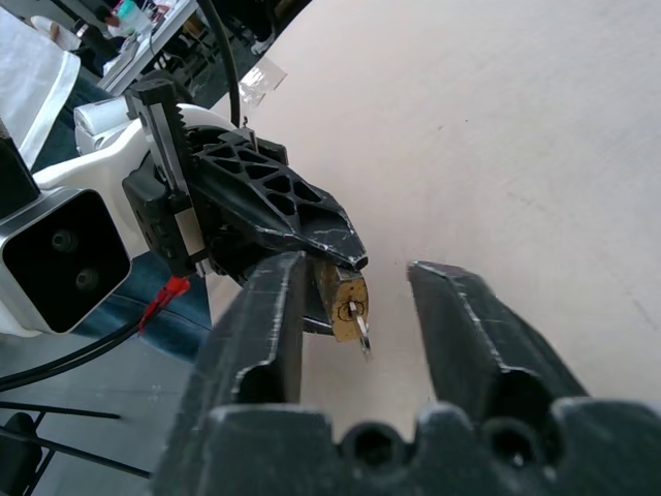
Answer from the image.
sensor-to-point (403, 150) distance:
28.5 centimeters
point (557, 288) vs point (584, 90) farther:
Point (584, 90)
lens-to-point (516, 396) distance:
6.7 centimeters
